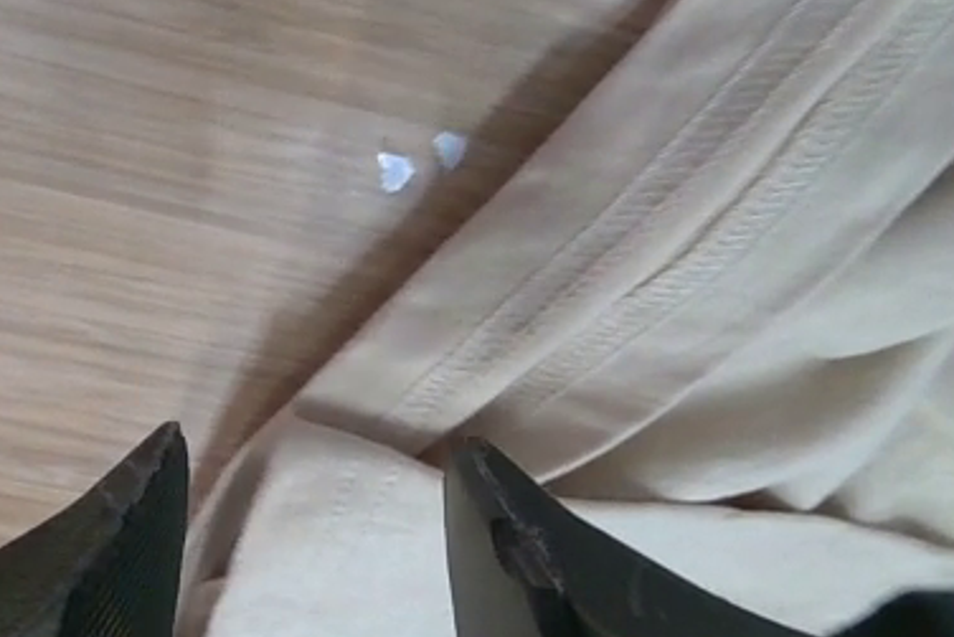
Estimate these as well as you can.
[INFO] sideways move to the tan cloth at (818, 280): 8.6 cm to the right
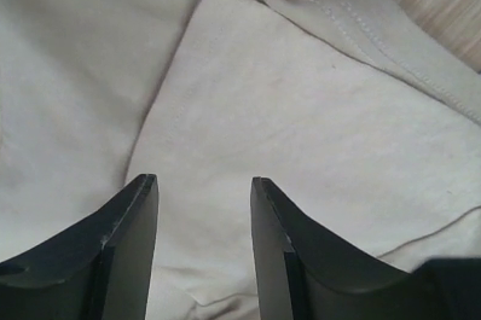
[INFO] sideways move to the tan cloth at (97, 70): 5.1 cm to the left
